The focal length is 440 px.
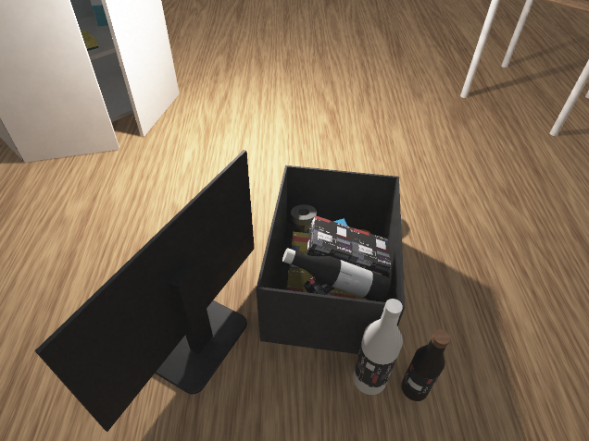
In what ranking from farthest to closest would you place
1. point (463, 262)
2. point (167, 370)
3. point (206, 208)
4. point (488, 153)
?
point (488, 153), point (463, 262), point (167, 370), point (206, 208)

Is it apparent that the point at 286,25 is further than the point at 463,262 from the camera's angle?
Yes

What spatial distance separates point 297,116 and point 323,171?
0.628m

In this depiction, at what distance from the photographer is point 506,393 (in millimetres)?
969

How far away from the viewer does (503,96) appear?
1.843 m

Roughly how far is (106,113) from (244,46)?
0.926 m

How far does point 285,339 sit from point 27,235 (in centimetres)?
82.7

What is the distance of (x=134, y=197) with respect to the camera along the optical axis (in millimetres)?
1381

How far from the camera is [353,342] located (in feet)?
3.249

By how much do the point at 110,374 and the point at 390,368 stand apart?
530 millimetres

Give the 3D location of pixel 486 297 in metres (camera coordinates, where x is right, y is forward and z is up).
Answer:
(0.505, 1.144, -0.202)

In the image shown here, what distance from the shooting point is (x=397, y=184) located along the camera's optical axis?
1.114 metres

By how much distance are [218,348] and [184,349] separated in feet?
0.254

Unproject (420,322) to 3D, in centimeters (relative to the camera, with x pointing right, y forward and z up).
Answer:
(31.6, 108.9, -25.5)

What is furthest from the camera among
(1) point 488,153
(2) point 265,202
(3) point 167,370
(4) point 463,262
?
(1) point 488,153

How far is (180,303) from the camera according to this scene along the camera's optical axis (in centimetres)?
86.2

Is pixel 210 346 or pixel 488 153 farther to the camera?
pixel 488 153

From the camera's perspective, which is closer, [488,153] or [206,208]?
[206,208]

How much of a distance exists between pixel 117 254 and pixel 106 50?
75.9 centimetres

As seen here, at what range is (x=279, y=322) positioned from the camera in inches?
38.18

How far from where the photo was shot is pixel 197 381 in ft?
3.168

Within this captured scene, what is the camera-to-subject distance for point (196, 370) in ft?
3.225

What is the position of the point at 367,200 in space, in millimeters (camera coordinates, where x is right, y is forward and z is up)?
(201, 1203, 56)
